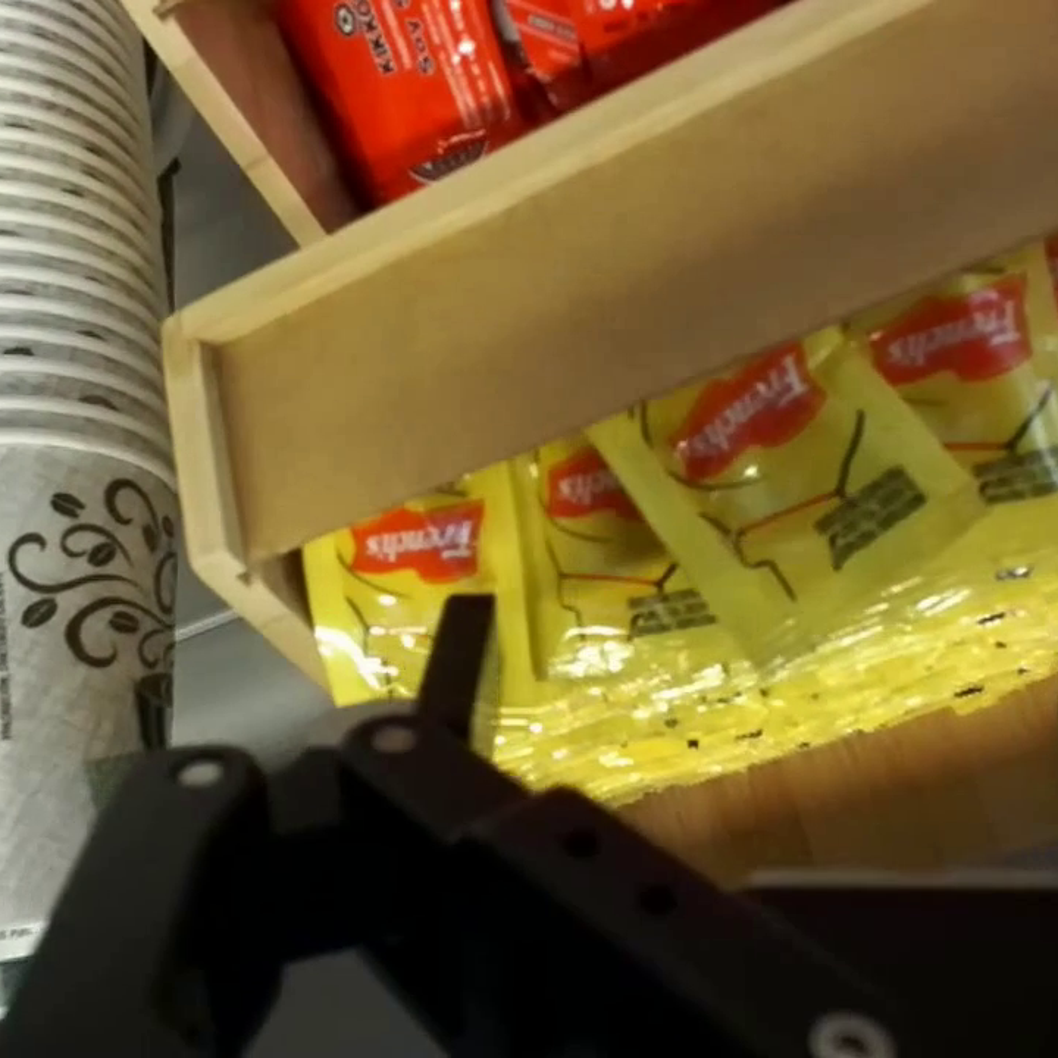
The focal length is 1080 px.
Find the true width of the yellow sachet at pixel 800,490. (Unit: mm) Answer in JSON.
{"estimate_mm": 42}

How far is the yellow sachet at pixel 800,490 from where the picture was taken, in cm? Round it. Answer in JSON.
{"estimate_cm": 17}

